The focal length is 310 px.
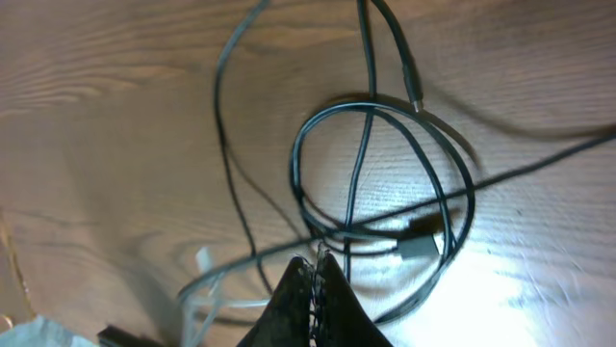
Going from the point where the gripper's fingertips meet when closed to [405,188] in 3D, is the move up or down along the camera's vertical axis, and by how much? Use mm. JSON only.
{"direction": "up", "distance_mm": 23}

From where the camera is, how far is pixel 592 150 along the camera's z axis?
17.4 cm

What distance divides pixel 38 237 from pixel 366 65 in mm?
725

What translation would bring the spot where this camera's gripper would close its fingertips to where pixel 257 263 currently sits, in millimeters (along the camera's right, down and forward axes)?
(-50, 61, 232)

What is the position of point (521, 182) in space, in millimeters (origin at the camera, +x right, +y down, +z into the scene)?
(135, 7, 194)

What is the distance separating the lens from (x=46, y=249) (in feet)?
1.998

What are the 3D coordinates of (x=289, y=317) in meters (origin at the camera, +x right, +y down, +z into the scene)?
(-0.003, 0.030, 0.064)

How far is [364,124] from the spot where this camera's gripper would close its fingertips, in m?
0.164

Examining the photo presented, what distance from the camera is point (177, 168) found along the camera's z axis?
354 mm

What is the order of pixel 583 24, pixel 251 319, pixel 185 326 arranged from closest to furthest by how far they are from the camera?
pixel 583 24 → pixel 251 319 → pixel 185 326

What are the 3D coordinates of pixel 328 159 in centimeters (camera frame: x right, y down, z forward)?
(1.9, -1.0, 25.7)

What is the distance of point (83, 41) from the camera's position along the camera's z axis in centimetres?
38.8

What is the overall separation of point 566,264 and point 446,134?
4.26 inches

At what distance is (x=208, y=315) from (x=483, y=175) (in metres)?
0.354

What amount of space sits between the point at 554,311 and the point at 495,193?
8.6 centimetres

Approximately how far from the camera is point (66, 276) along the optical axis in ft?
1.942

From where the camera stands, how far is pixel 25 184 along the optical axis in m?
0.586

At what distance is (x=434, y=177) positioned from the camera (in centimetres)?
21.8

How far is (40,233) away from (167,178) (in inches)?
17.35

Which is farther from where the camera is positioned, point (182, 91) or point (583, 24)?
point (182, 91)

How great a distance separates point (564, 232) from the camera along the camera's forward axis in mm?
189

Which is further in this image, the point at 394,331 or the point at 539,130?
the point at 394,331

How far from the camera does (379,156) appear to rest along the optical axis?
0.772 ft

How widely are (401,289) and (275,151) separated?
15.7 centimetres

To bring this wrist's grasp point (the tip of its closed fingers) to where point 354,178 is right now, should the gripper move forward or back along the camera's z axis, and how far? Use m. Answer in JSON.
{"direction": "forward", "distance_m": 0.153}

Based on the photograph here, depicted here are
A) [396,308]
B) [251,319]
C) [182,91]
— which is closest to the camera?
[396,308]
